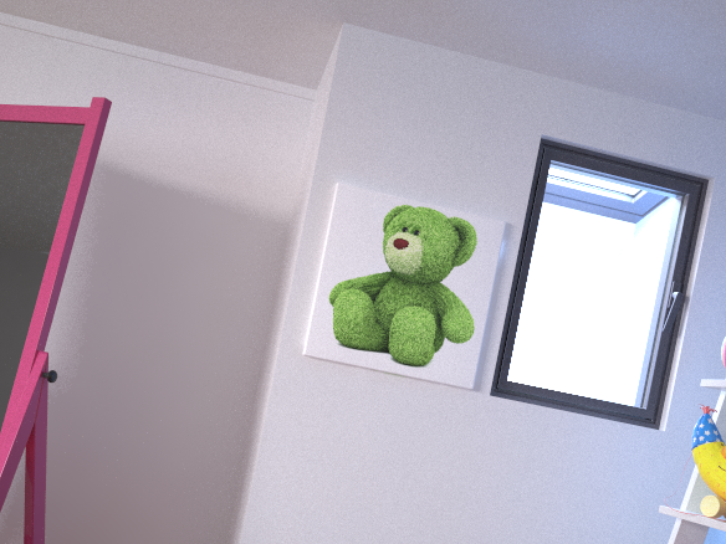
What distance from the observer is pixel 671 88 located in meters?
2.92

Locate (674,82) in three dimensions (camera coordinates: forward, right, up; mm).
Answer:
(2890, 788, 474)

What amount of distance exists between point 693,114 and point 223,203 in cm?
129

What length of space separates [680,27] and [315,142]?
36.7 inches

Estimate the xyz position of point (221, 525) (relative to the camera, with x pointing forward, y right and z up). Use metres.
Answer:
(3.05, -0.40, -0.72)

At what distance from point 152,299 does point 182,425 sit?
0.36m

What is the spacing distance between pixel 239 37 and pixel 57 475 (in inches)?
50.3

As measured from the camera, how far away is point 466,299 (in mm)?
2839

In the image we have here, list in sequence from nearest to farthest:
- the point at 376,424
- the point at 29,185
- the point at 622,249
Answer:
the point at 29,185 < the point at 376,424 < the point at 622,249

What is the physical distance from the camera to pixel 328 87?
288cm

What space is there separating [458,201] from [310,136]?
49 centimetres

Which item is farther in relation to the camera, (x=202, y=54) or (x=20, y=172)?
(x=202, y=54)

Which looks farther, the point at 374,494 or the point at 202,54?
the point at 202,54

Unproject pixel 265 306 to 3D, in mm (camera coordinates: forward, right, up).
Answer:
(3125, -277, -97)

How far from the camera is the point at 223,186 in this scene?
313cm

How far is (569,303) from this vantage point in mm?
2971

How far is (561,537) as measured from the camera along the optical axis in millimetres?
2850

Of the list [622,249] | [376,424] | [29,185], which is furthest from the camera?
[622,249]

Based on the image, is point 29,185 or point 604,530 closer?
point 29,185

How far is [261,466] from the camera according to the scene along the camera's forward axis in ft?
8.92

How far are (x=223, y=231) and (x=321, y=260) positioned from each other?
0.45m

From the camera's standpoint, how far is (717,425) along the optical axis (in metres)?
2.56

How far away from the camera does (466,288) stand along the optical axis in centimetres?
284
